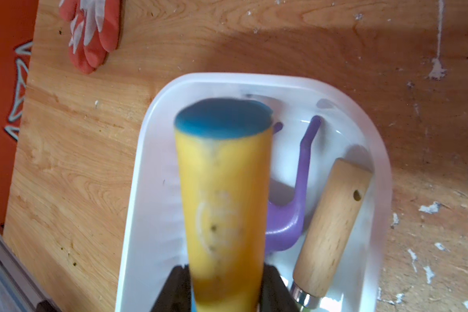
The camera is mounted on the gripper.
1. If the orange-and-white glove stays put, which way does the wooden handle go to reach it, right or left?
A) right
B) left
B
2. quick depth q: does the wooden handle need to go farther from the cam or closer to the cam to get to the orange-and-white glove?
A) closer
B) farther
B
3. On screen, must the orange-and-white glove move down or up to reach the wooden handle?
A) down
B) up
A
